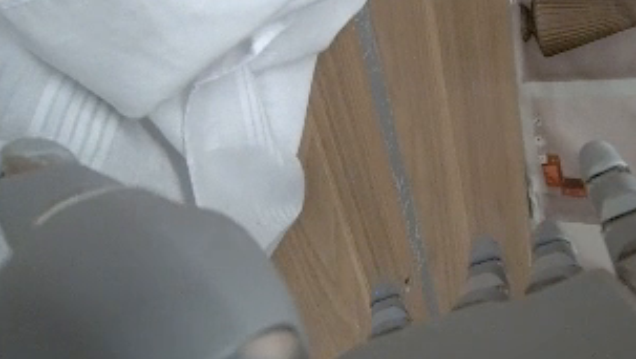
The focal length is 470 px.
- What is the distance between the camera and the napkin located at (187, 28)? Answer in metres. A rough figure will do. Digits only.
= 0.17
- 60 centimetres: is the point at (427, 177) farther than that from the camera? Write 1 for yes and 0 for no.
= 0
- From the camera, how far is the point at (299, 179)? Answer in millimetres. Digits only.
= 277
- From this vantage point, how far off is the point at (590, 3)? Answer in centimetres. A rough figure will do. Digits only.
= 46
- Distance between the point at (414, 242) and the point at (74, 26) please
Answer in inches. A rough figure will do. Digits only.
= 13
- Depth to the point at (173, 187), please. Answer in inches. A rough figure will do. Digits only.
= 10
